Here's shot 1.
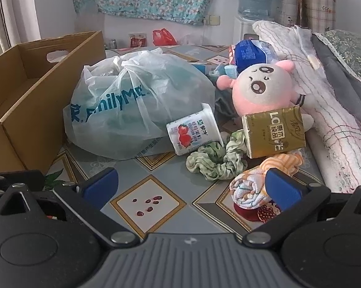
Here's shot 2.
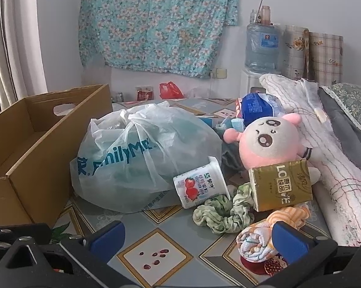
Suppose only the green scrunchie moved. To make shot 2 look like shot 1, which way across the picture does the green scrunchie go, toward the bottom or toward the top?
Toward the top.
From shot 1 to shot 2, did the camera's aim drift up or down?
Up.
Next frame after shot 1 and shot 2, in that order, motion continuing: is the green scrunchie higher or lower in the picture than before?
Lower.
